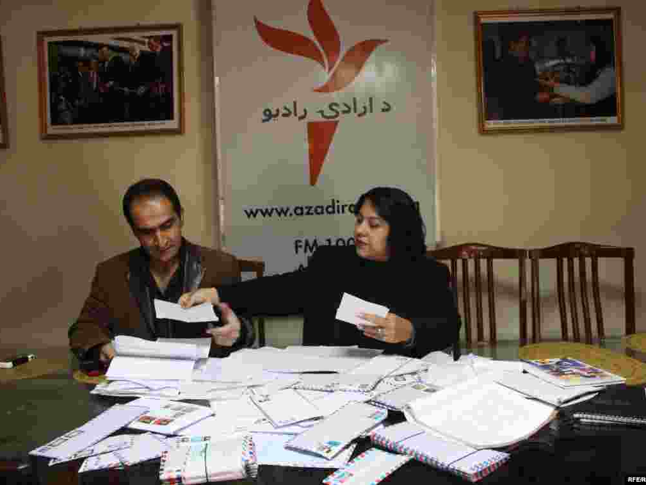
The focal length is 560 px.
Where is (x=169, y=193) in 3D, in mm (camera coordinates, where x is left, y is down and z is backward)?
(639, -206, -2347)

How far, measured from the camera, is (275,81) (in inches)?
128

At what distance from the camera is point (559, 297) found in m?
2.94

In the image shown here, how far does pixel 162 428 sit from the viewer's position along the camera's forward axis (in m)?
1.35

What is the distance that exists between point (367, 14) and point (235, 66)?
2.66ft

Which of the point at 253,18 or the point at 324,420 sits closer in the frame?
the point at 324,420

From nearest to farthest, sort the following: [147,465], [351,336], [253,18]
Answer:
[147,465] < [351,336] < [253,18]

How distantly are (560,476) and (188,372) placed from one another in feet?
3.60

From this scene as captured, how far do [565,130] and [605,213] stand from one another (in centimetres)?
53

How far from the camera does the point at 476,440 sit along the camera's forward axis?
1.23m

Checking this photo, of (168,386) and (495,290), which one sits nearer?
(168,386)

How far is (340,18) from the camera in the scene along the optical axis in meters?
3.22

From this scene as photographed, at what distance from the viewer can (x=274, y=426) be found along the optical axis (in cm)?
135

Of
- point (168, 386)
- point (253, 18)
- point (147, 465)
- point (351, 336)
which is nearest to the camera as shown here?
point (147, 465)

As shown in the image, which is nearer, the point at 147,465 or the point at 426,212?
the point at 147,465

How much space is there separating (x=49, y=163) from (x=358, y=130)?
72.4 inches

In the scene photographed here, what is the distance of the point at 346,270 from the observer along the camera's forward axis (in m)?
2.42

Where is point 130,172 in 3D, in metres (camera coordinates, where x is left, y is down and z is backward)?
(1.13, -0.42, -3.31)

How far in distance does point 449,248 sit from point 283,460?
1.96m

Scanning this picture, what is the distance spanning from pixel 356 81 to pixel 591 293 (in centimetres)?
183

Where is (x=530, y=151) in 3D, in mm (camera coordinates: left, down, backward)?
(-1198, -525, -3240)

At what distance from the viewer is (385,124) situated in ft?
10.6

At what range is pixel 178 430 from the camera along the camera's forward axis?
1.35 metres
